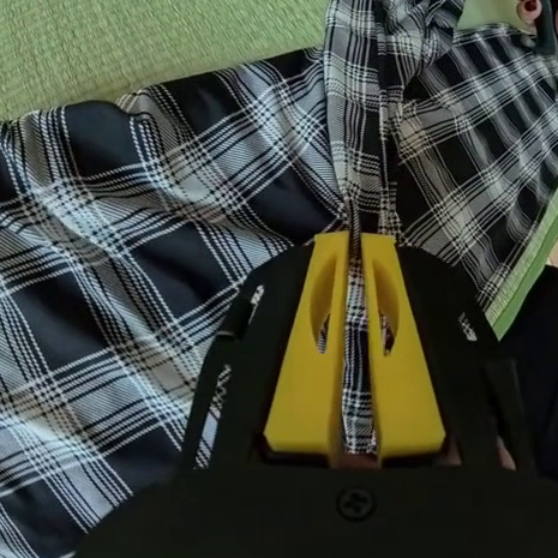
What's the camera depth reading for point (429, 485)? [metres]
0.048
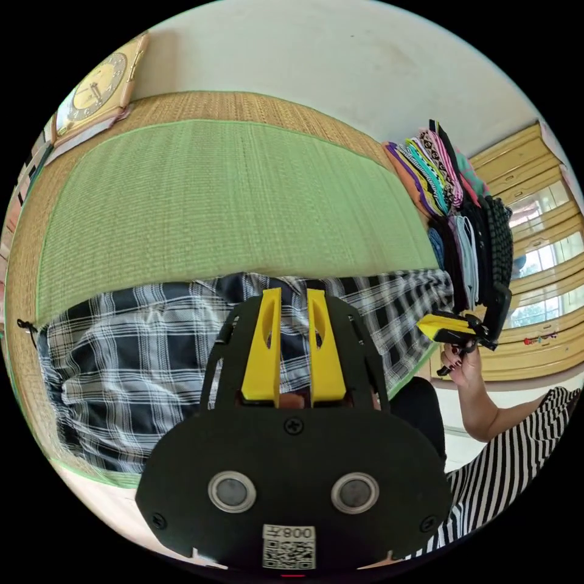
What's the camera depth reading for point (165, 368)? [metres]
0.162
